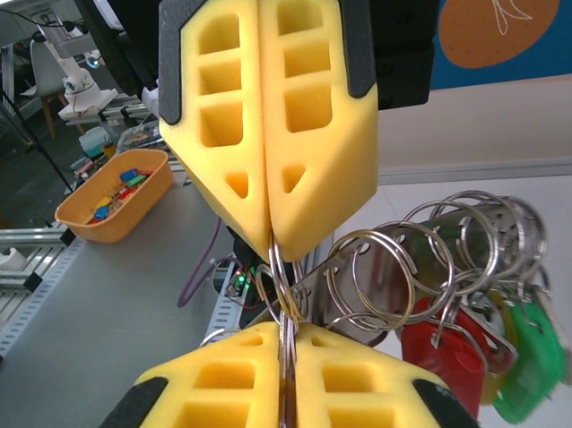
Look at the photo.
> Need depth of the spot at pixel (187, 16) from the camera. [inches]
3.3 in
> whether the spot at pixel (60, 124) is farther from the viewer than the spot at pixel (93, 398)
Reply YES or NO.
YES
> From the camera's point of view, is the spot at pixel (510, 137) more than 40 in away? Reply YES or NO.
NO
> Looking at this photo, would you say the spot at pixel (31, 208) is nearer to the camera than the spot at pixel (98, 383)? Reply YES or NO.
NO
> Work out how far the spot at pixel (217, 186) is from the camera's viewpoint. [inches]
2.9 in
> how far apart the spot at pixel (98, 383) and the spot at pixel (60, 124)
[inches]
147.1 in
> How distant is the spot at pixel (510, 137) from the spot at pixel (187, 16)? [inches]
29.3 in
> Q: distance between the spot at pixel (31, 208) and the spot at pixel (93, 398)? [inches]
100.4 in
